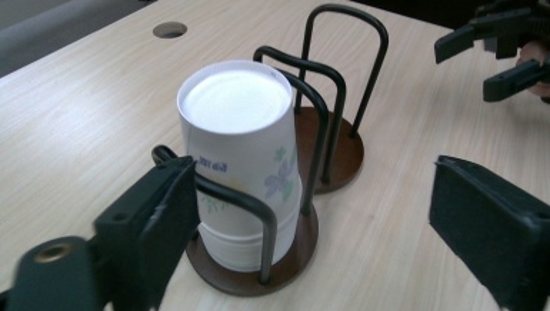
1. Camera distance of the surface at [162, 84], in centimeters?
It's about 37.6 centimeters away.
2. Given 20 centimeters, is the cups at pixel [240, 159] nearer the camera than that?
Yes
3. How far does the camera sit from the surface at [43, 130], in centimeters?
32.3 centimeters, roughly.
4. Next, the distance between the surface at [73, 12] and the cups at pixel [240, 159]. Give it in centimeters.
I'd say 202.1 centimeters.
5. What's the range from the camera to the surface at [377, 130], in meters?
0.335 meters.
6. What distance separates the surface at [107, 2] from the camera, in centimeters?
Approximately 175.7 centimeters.
